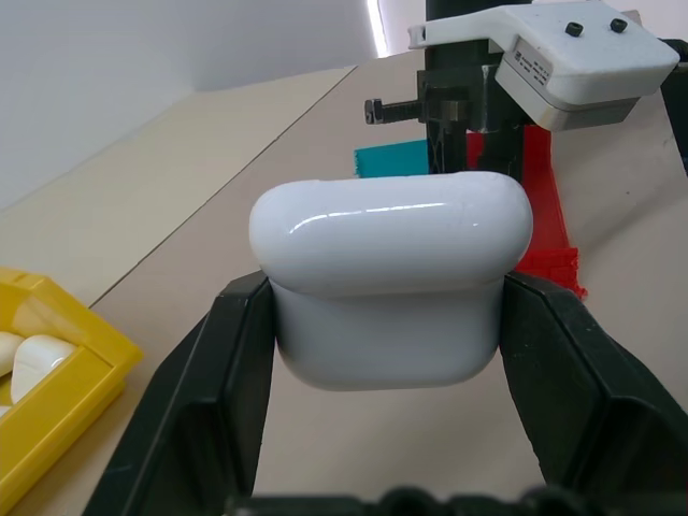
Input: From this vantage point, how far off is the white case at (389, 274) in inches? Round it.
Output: 3 in.
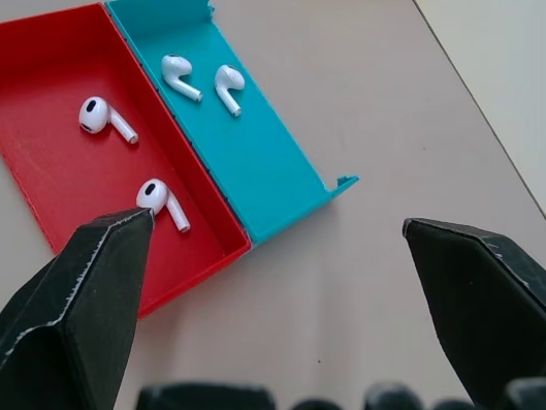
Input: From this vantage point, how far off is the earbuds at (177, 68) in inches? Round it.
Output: 9 in.
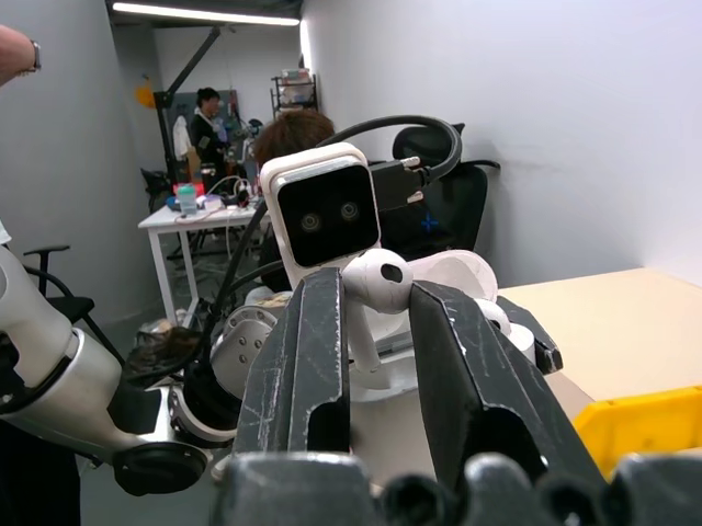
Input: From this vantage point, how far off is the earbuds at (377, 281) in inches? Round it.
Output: 4 in.
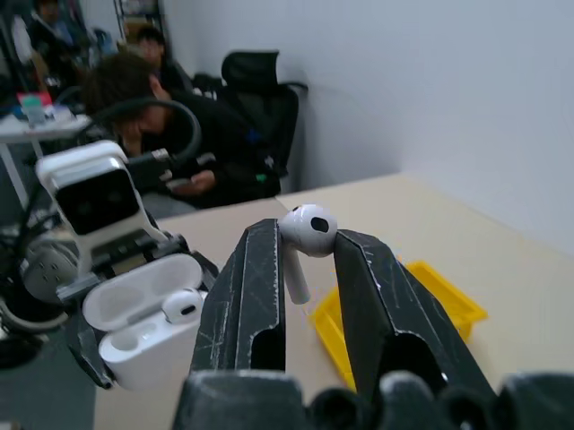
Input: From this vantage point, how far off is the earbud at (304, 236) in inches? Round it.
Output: 4 in.
